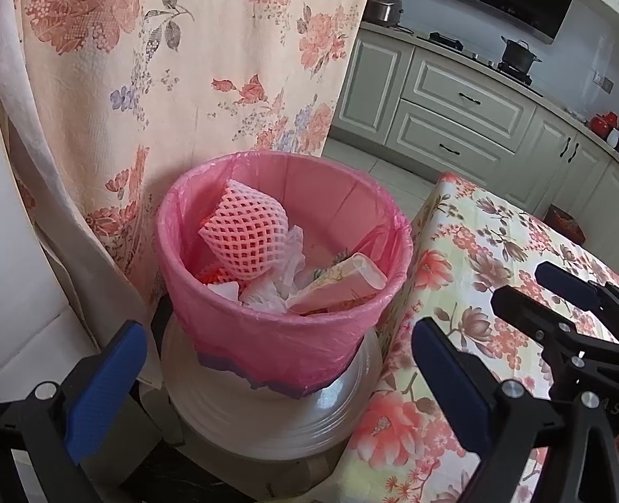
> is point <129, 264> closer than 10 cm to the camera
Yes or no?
no
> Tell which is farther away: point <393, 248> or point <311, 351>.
point <393, 248>
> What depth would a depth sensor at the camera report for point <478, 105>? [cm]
144.1 cm
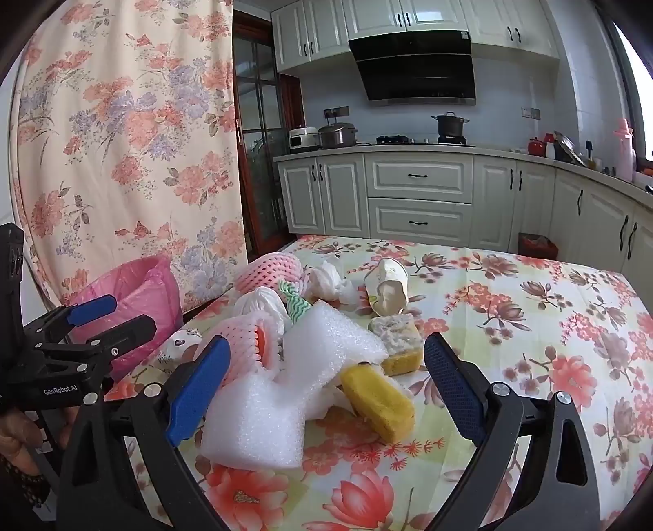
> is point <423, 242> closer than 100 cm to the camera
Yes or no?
no
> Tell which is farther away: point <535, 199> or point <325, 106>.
point <325, 106>
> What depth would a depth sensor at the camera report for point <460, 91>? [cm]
135.8 cm
